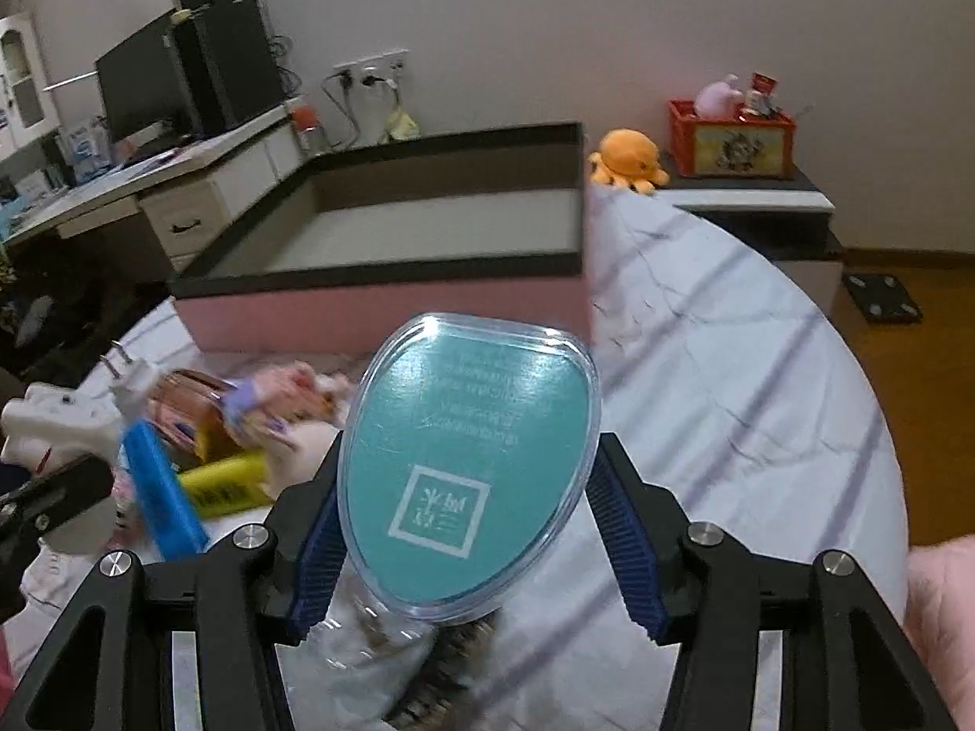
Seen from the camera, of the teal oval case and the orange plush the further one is the orange plush.
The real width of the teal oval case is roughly 1.9in.
